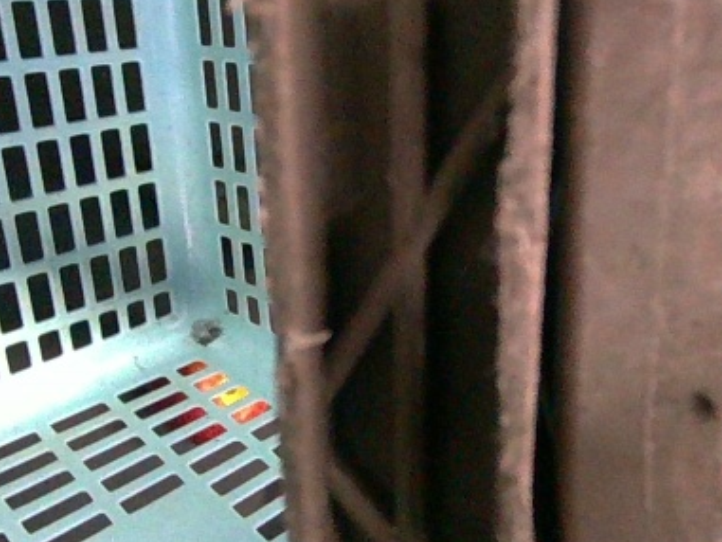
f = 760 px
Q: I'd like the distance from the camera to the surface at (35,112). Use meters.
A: 0.139 m
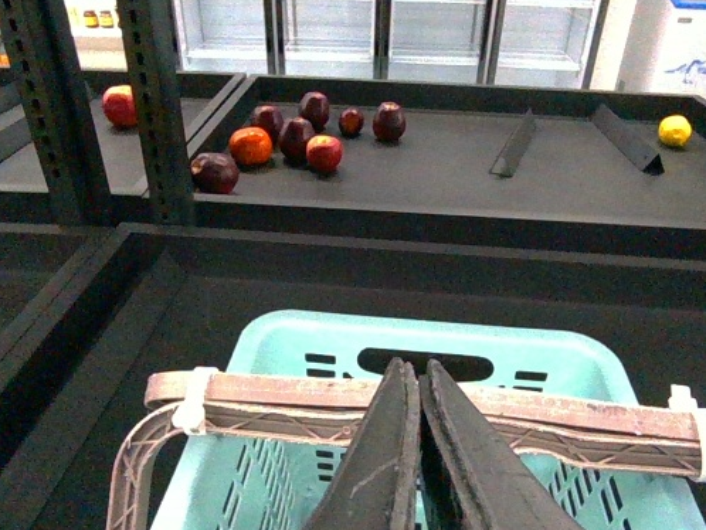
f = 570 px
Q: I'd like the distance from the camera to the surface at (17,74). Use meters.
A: 0.714 m
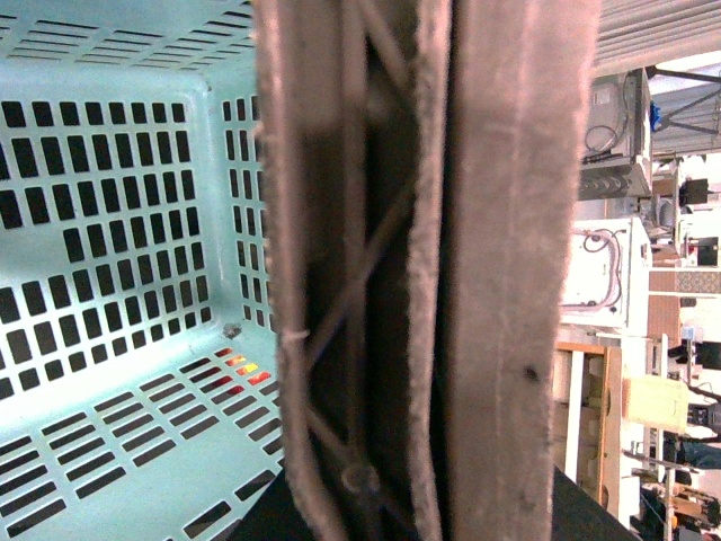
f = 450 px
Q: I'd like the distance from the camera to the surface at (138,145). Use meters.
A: 0.139 m
